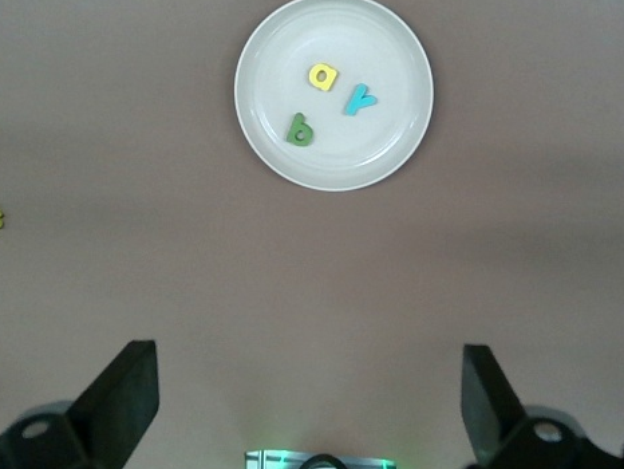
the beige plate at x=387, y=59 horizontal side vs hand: right
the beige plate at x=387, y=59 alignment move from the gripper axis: right by 5.4 cm / up by 12.5 cm
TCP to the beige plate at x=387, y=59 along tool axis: 37.8 cm
